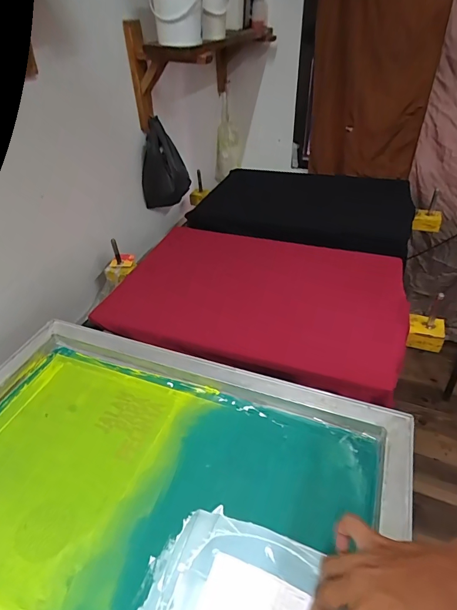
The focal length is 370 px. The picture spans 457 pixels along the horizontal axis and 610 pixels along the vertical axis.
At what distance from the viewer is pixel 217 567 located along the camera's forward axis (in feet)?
1.41

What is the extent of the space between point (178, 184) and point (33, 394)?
755 mm

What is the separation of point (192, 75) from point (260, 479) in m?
1.26

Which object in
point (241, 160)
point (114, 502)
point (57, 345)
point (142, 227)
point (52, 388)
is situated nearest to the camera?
point (114, 502)

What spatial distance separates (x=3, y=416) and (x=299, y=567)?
49.4 cm

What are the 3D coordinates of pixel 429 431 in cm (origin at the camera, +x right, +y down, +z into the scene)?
(78.4, 49.1, 145.5)

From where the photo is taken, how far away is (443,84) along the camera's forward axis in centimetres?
116.1

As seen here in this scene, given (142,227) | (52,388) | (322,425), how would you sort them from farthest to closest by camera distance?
1. (142,227)
2. (52,388)
3. (322,425)

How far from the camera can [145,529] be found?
1.519ft

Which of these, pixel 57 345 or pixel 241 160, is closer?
pixel 57 345

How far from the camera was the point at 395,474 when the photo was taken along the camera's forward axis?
1.557 ft

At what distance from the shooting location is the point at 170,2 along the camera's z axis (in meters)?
0.81

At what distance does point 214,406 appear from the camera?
0.60 meters

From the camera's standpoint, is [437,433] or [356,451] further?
[437,433]

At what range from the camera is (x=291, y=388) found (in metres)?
0.59

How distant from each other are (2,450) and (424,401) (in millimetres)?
1555

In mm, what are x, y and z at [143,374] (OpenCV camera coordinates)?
(-149, 122, 653)

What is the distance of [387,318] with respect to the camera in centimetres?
74.8

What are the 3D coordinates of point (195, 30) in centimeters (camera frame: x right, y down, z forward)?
(-7.9, -65.6, 89.2)

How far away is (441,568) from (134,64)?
3.797 ft

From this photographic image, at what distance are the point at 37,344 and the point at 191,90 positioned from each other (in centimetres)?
105.0

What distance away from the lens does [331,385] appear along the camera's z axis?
64.1cm

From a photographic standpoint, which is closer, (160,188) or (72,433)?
(72,433)
